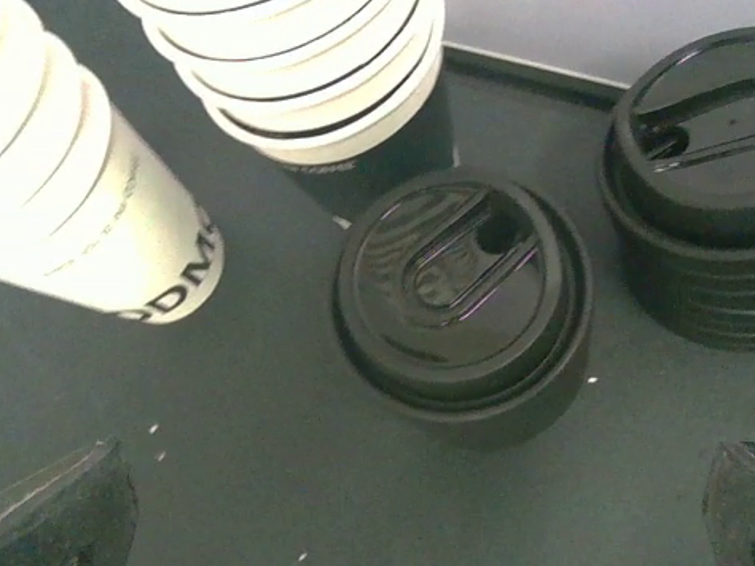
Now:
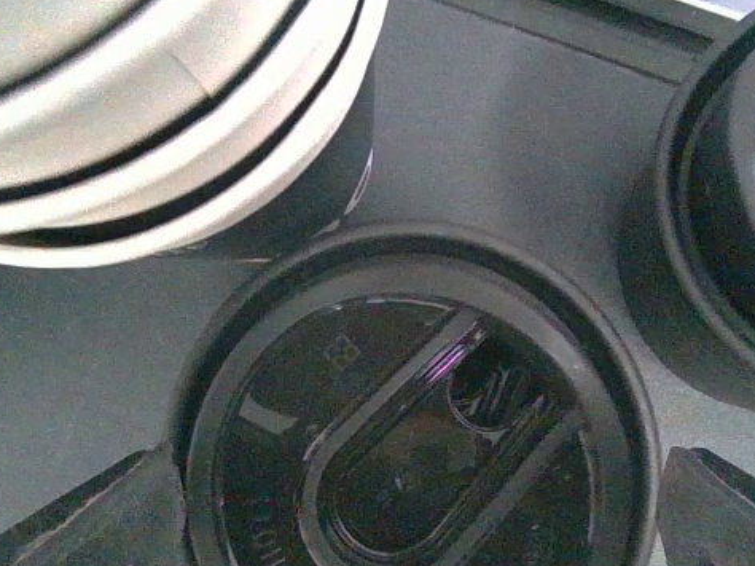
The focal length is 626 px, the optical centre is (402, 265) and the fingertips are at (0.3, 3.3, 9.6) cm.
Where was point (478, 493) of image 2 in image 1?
[488, 279]
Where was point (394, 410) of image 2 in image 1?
[446, 240]
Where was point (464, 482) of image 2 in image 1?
[481, 275]
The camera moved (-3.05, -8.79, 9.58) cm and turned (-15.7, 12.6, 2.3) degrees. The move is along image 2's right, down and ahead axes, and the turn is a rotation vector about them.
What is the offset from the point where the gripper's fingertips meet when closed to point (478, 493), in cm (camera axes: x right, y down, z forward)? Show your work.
In image 1: (488, 279)
Lens distortion: small
Corrected for the turn = (488, 279) rotated by (15.7, -12.6, -2.3) degrees = (346, 103)
Shift in y = 103 - 493 = -390 px
Pixels from centre = 103 - 265 = -162 px
Depth = (focal length * move down - pixels from centre * move ahead) / shift = (626 * (-8.79) - (-162) * 9.58) / (-390) = (-5502.54 - (-1551.96)) / (-390) = -3950.58 / (-390) = 10.1 cm
Right of the camera = (x - centre x) * depth / focal length = (478 - 402) * 10.1 / 626 = 1.2 cm
Down from the camera = (y - centre y) * depth / focal length = (493 - 265) * 10.1 / 626 = 3.7 cm
Offset = (right, down, depth) - fingertips = (1.2, 3.7, 10.1) - (0.3, 3.3, 9.6) = (0.9, 0.4, 0.5) cm
Between the fingers? yes
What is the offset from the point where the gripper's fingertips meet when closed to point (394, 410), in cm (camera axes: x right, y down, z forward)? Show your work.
In image 1: (446, 240)
Lens distortion: small
Corrected for the turn = (446, 240) rotated by (15.7, -12.6, -2.3) degrees = (301, 61)
Shift in y = 61 - 410 = -349 px
Pixels from centre = 61 - 265 = -204 px
Depth = (focal length * move down - pixels from centre * move ahead) / shift = (626 * (-8.79) - (-204) * 9.58) / (-349) = (-5502.54 - (-1954.32)) / (-349) = -3548.22 / (-349) = 10.2 cm
Right of the camera = (x - centre x) * depth / focal length = (394 - 402) * 10.2 / 626 = -0.1 cm
Down from the camera = (y - centre y) * depth / focal length = (410 - 265) * 10.2 / 626 = 2.4 cm
Offset = (right, down, depth) - fingertips = (-0.1, 2.4, 10.2) - (0.3, 3.3, 9.6) = (-0.4, -0.9, 0.6) cm
Between the fingers? maybe
